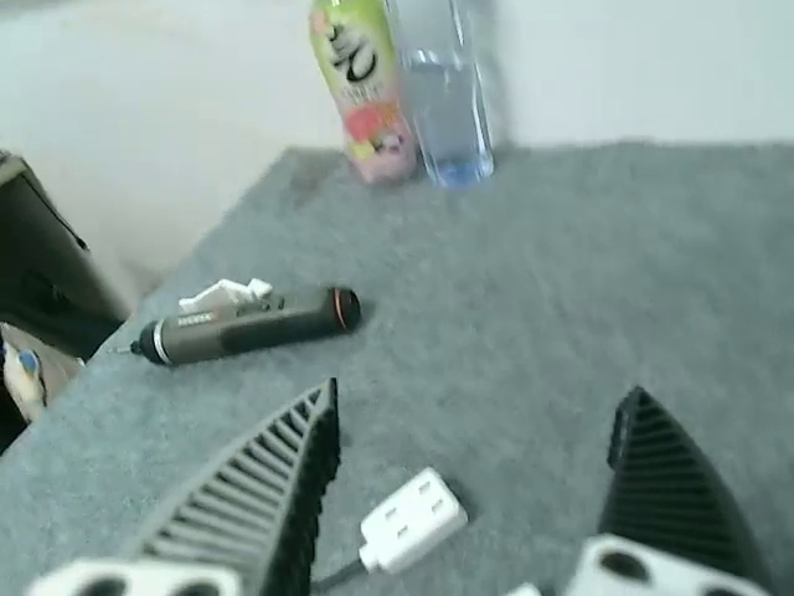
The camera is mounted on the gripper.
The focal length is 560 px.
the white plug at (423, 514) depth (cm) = 28
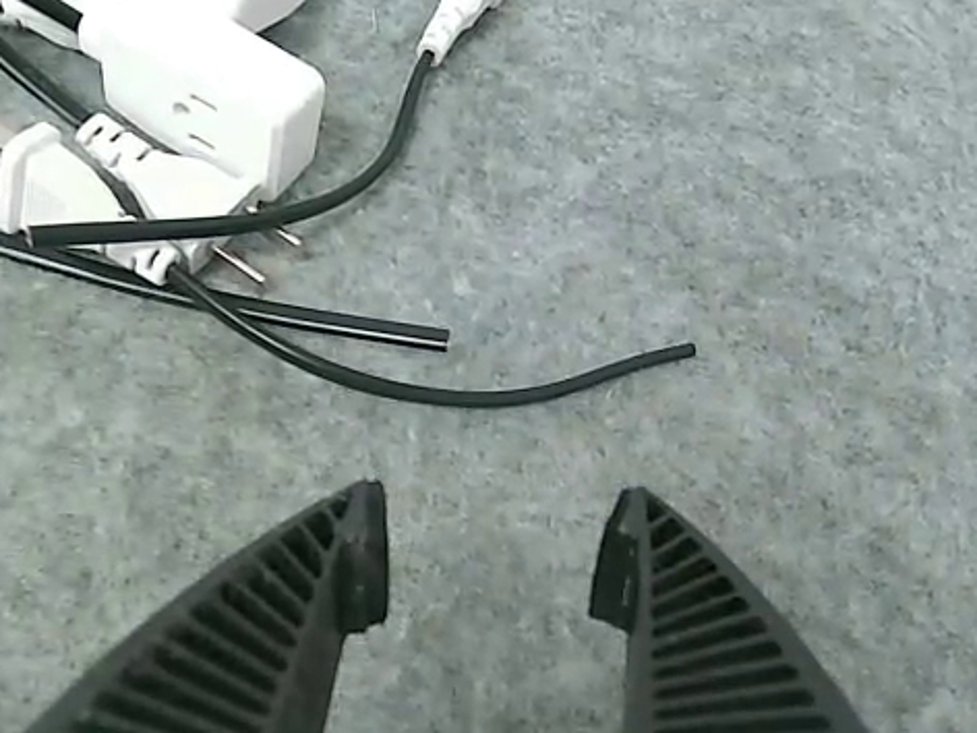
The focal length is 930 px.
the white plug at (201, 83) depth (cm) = 20
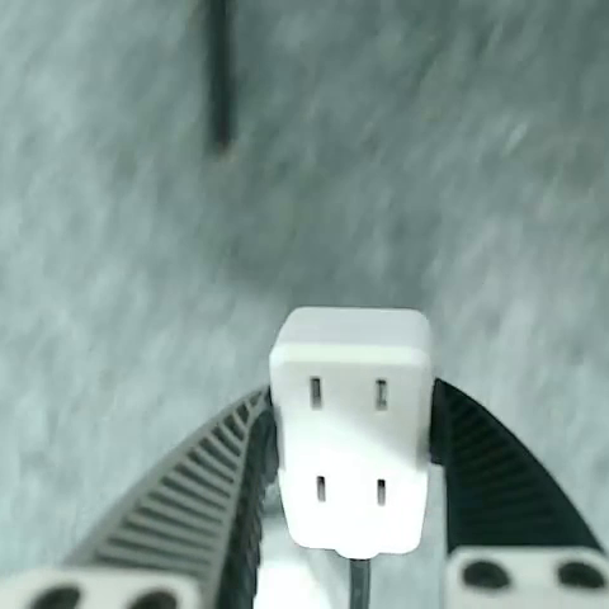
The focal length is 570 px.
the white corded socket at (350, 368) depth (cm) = 11
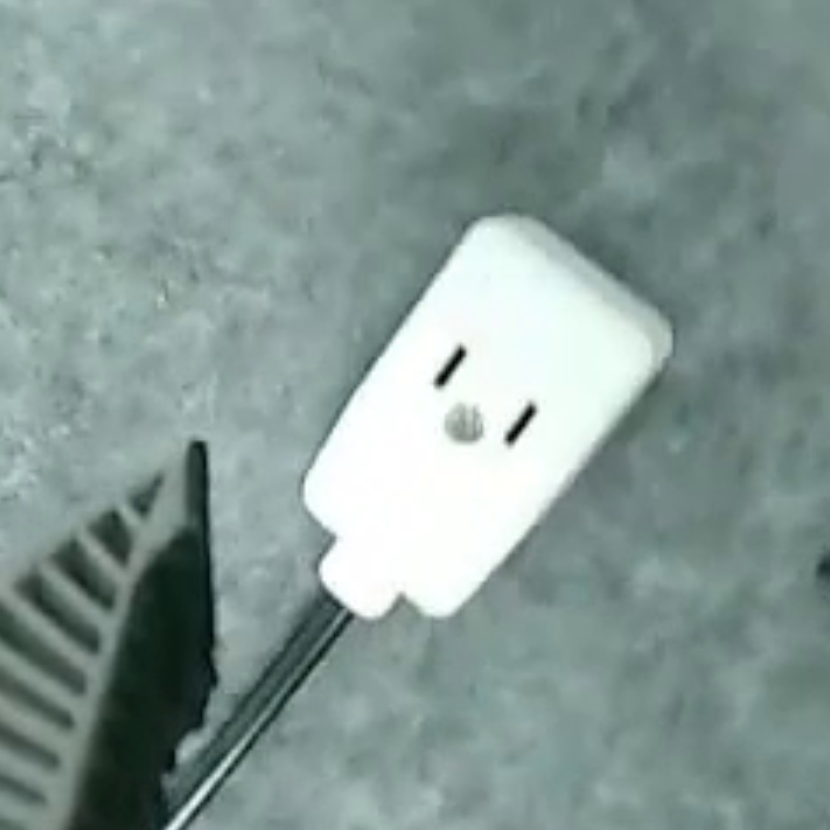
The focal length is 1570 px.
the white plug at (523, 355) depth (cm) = 21
